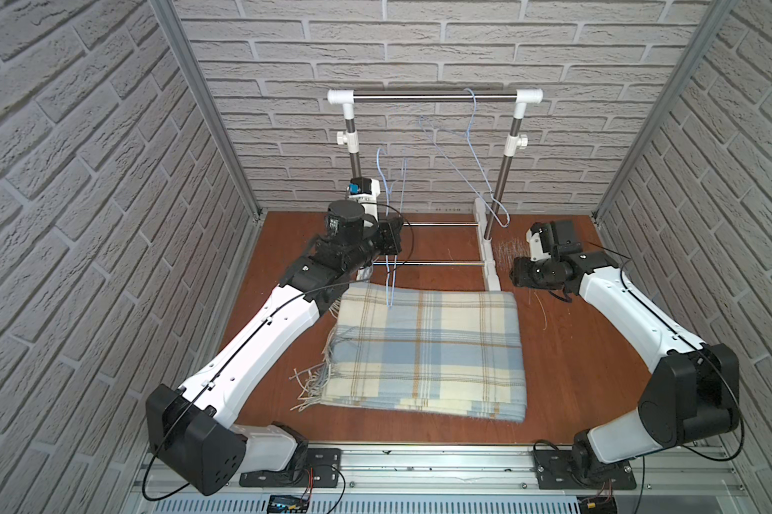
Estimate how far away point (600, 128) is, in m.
1.030
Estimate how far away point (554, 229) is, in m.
0.688
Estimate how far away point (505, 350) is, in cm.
88.2
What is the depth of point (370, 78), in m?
0.916
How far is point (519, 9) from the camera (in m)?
0.797
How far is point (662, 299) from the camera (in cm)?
96.7
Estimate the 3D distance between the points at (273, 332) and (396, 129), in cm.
71.6
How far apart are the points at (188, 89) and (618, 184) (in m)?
1.251
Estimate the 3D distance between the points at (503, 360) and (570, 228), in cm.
36.8
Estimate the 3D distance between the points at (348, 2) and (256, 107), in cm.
37.8
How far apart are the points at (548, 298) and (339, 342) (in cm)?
58.7
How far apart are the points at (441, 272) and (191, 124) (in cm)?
76.4
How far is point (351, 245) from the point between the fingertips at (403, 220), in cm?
19.9
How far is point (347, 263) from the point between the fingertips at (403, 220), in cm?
20.0
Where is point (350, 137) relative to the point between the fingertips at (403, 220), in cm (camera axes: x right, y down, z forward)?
-11.8, -19.0, 6.8
